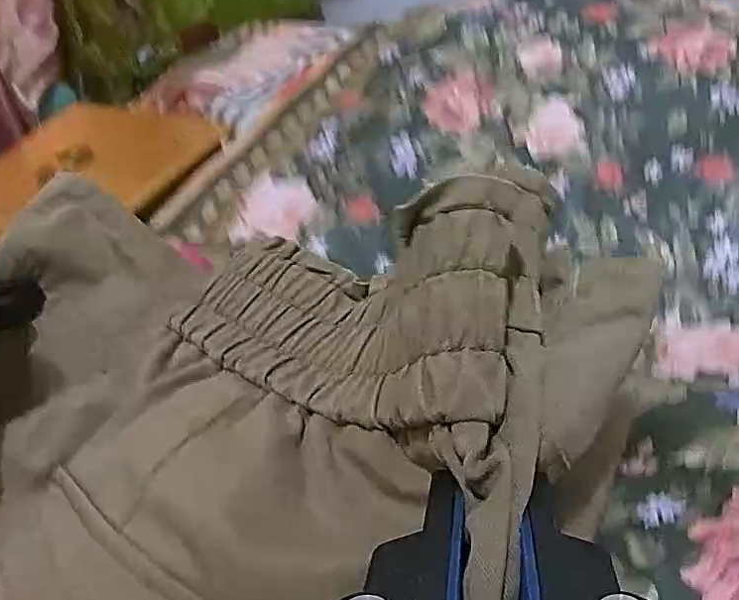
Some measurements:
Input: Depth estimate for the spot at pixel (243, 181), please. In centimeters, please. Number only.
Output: 40.1
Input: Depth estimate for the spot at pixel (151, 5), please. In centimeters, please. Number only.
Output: 116.5
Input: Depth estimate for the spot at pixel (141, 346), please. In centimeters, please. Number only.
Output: 23.9
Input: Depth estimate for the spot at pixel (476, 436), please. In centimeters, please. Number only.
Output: 12.4
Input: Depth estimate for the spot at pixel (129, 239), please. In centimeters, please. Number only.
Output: 28.5
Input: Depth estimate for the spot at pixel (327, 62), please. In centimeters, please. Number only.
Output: 50.7
